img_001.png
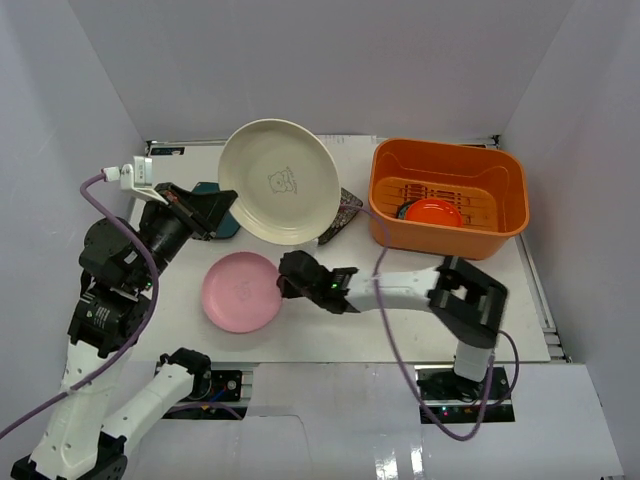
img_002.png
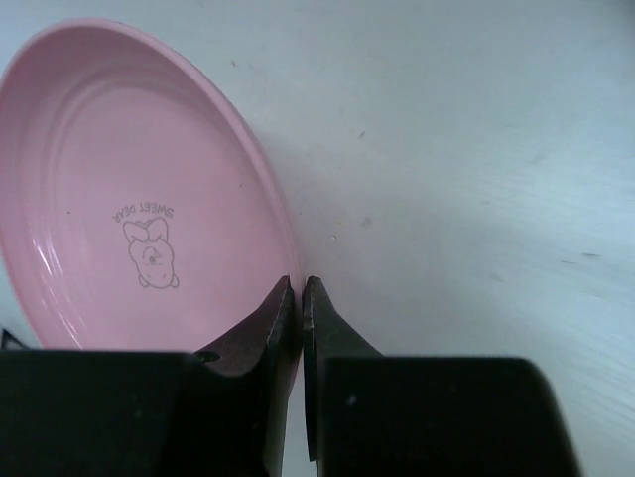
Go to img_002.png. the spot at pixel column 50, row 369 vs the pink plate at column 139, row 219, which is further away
the pink plate at column 139, row 219

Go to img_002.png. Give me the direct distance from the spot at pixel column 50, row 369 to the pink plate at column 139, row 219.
7 in

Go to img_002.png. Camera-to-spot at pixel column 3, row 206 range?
8 in

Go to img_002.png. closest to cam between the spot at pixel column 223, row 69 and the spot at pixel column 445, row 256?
the spot at pixel column 445, row 256

